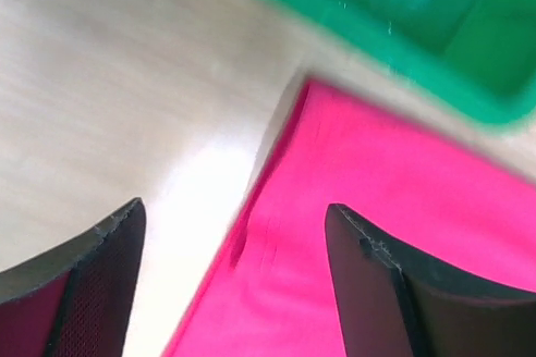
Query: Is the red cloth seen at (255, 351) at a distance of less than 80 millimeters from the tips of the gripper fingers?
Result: nope
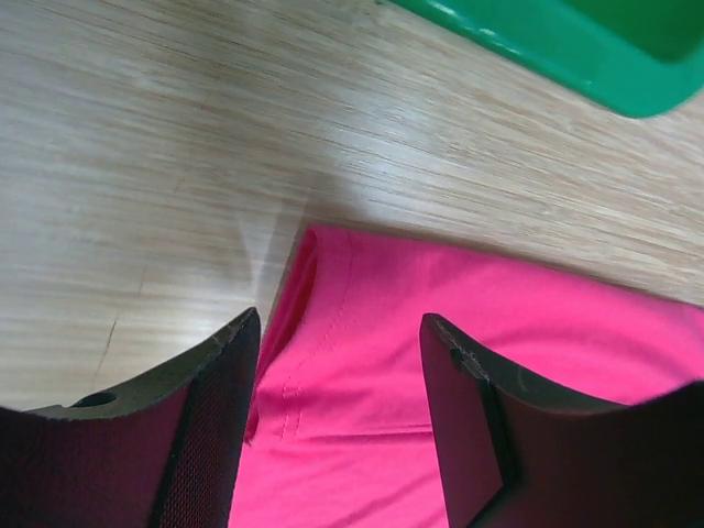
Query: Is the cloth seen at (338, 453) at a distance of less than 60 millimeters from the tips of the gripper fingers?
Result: nope
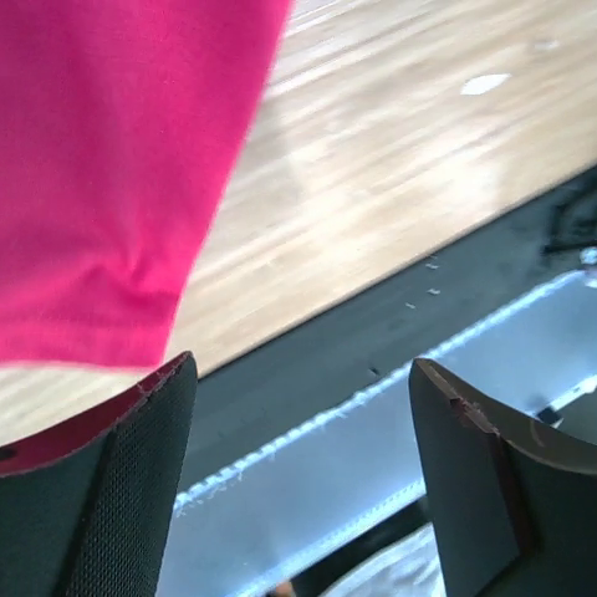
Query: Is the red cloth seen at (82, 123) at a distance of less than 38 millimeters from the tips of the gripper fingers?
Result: nope
